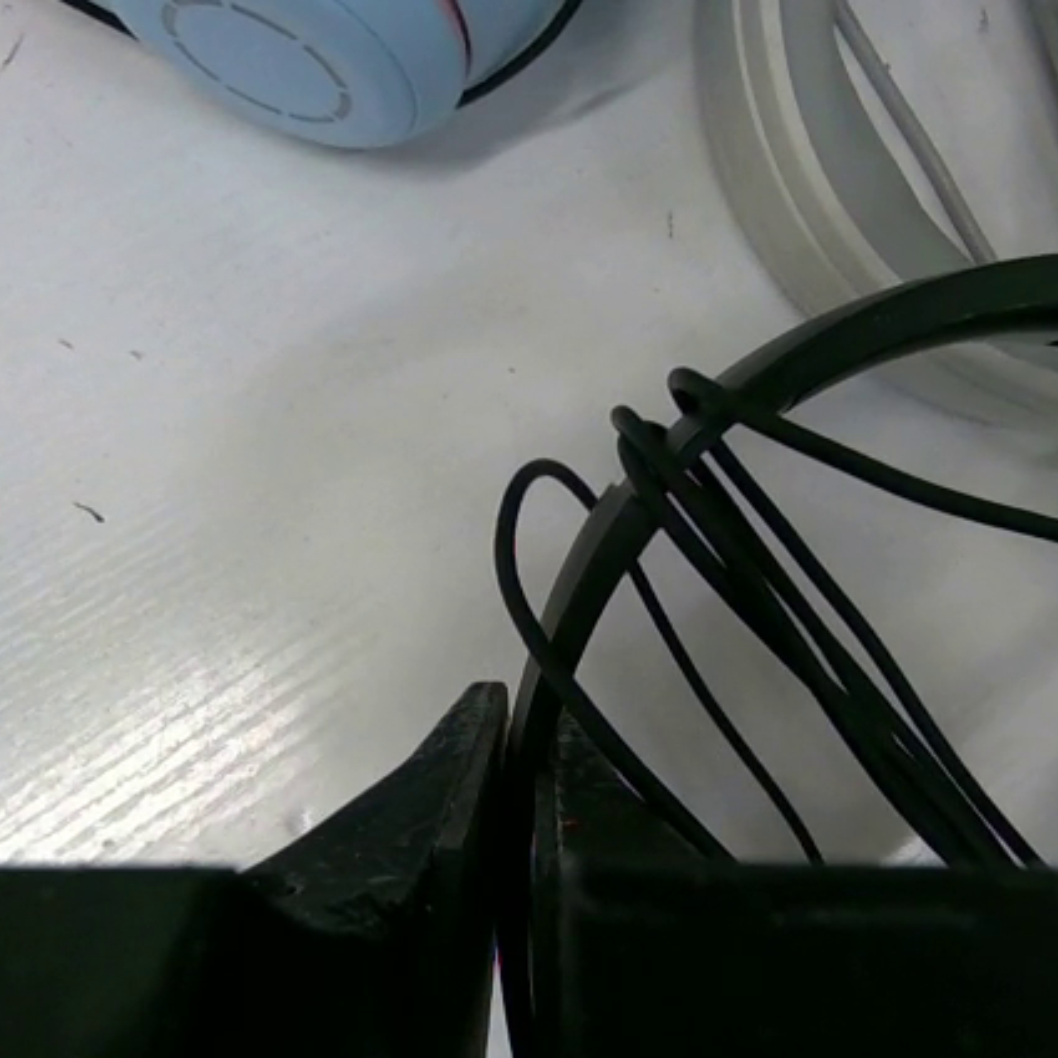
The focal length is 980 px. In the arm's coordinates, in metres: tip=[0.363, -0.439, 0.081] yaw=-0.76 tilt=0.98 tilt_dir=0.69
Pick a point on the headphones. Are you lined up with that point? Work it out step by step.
Headphones: at (332, 73)
Where the gripper would land if lowered straight down: (483, 708)
Gap right in the image: about -0.033 m
Gap up in the image: about 0.108 m
Image right, in the arm's axes = (cos(yaw), sin(yaw)) = (cos(-0.76), sin(-0.76)) = (0.725, -0.689)
Image up, in the arm's axes = (-sin(yaw), cos(yaw)) = (0.689, 0.725)
Move = gap right * image right + gap up * image up = -0.033 * (0.725, -0.689) + 0.108 * (0.689, 0.725) = (0.050, 0.101) m
New position = tip + move = (0.363, -0.439) + (0.050, 0.101) = (0.413, -0.338) m
Distance to move = sqrt(0.050^2 + 0.101^2) = 0.113 m
Lined up (within 0.02 m)? 0.113 >= 0.02, so no
